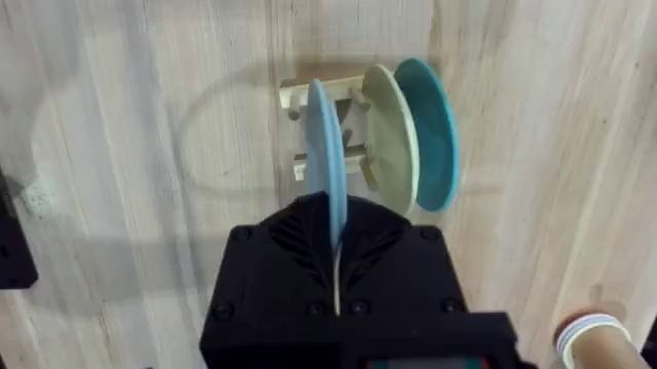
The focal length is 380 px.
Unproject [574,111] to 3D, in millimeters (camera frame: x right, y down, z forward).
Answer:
(224, -63, 348)

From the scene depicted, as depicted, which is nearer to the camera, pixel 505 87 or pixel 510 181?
pixel 505 87

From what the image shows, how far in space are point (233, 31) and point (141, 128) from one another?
119 millimetres

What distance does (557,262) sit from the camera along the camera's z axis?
41.3 centimetres

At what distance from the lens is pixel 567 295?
432 mm

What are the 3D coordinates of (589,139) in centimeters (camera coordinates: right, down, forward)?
(24.6, -3.8, 36.0)

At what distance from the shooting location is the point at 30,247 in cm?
36.8

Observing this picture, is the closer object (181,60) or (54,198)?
(181,60)

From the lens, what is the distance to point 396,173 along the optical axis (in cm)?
25.7

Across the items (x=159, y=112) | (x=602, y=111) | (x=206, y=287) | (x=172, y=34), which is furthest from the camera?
(x=206, y=287)

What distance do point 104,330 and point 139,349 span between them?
0.043m

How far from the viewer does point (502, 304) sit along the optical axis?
0.431 metres

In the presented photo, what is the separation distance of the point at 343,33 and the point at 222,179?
17.1cm

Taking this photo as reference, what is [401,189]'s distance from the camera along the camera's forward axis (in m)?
0.252

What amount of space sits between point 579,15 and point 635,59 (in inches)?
2.81

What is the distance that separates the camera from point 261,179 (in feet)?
1.166

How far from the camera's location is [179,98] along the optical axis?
12.72 inches
